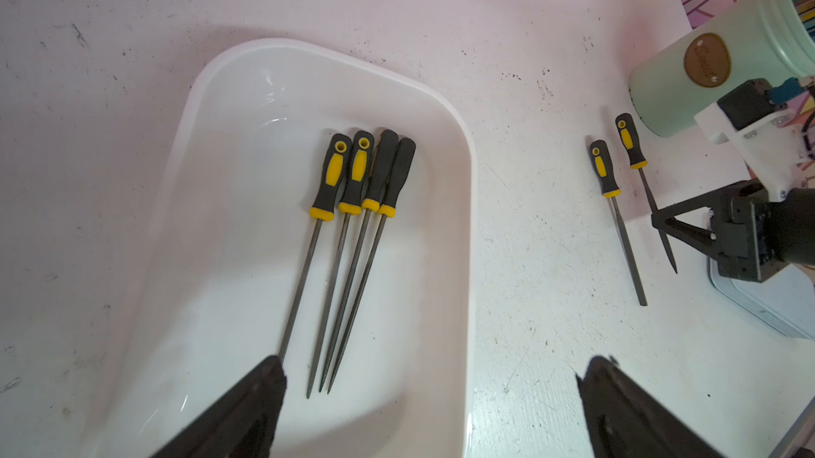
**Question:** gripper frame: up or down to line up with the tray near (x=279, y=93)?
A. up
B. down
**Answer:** A

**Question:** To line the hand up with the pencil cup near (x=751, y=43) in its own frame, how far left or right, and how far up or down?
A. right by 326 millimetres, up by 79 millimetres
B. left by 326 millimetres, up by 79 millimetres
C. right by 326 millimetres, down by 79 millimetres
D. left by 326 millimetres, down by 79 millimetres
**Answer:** A

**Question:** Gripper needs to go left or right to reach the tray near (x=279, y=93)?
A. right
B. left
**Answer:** B

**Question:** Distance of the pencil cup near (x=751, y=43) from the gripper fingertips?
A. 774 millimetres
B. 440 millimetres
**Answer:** B

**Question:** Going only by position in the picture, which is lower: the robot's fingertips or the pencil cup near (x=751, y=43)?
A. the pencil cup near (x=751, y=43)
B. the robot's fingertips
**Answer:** B

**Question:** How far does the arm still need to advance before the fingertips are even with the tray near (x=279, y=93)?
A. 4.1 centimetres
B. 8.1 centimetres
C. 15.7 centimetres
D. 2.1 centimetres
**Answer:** C

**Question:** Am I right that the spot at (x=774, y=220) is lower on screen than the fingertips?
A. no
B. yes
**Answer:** A

